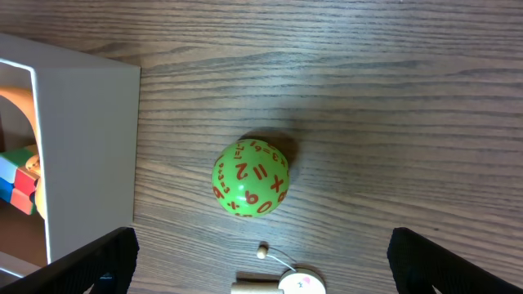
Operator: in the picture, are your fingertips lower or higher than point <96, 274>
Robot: higher
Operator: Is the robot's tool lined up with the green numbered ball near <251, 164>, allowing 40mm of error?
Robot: yes
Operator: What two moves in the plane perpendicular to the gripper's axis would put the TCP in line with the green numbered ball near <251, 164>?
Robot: 0.6cm left and 2.4cm down
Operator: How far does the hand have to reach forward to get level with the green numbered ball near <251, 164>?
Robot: 10.2cm
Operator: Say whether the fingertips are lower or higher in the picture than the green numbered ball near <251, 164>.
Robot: lower
